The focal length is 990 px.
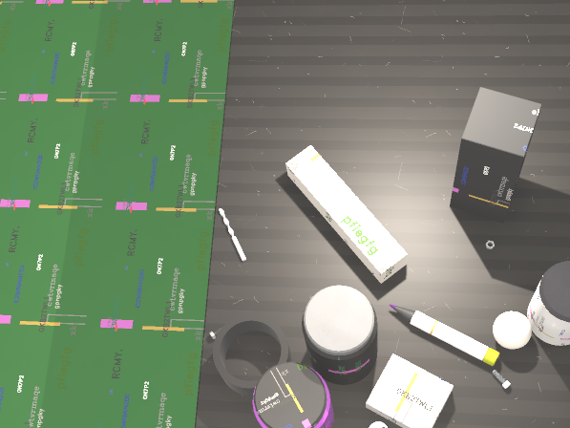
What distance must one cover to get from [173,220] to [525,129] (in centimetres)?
112.7

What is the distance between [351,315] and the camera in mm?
1109

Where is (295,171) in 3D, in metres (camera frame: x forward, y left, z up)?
(1.306, -0.014, 0.056)

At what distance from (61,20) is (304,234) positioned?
127.0cm

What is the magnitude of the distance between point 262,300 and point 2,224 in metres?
1.056

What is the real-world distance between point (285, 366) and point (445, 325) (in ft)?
0.766

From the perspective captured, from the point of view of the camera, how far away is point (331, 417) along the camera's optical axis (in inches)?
46.02

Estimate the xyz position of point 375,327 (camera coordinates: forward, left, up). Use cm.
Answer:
(112.1, -10.2, -12.8)

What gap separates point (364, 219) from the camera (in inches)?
50.09

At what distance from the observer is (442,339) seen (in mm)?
1234

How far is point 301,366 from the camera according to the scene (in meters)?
1.119

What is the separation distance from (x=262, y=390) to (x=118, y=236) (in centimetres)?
107.2

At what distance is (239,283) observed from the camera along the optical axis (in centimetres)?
129.7

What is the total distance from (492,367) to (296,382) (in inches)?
10.54

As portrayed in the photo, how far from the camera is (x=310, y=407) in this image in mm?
1100

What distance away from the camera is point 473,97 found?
4.494 feet

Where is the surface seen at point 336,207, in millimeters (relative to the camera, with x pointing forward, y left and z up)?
(1282, -66, 8)

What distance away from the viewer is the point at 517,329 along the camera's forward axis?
3.928 ft
